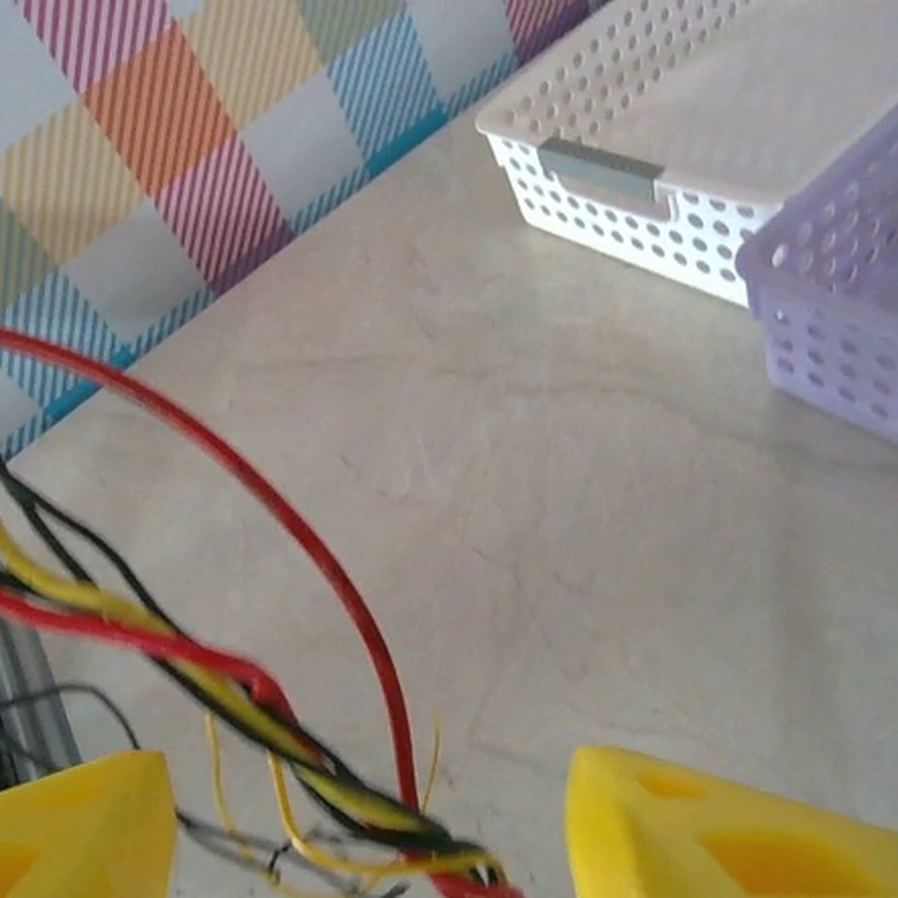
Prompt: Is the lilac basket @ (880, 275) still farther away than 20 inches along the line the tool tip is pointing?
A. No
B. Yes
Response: A. No

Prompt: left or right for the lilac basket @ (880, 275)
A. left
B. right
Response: B. right

